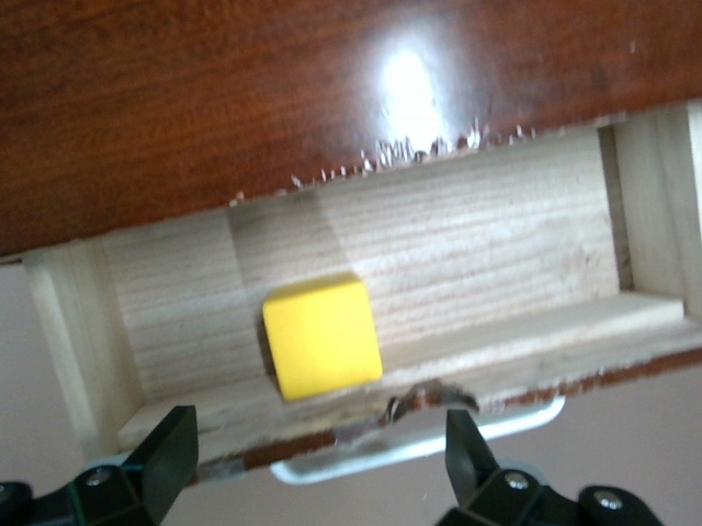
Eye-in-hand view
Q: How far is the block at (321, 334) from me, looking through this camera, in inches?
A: Roughly 8.1 in.
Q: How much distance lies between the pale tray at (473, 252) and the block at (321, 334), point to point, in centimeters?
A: That's roughly 10.8 cm.
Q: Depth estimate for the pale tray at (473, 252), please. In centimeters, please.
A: Approximately 25.4 cm.
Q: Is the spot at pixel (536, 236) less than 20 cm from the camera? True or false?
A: False
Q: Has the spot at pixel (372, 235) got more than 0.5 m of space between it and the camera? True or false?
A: False
